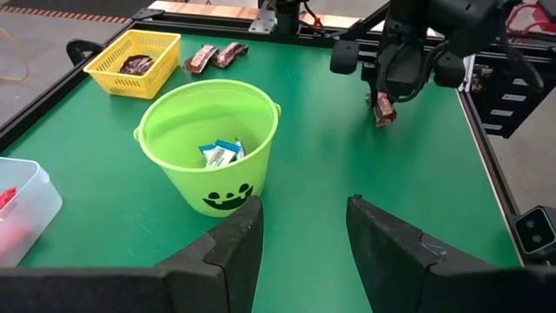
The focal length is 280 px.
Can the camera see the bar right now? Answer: yes
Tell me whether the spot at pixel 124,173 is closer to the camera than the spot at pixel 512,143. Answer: yes
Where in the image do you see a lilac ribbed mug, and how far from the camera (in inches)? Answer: not in view
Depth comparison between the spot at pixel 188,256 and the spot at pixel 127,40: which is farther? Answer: spot at pixel 127,40
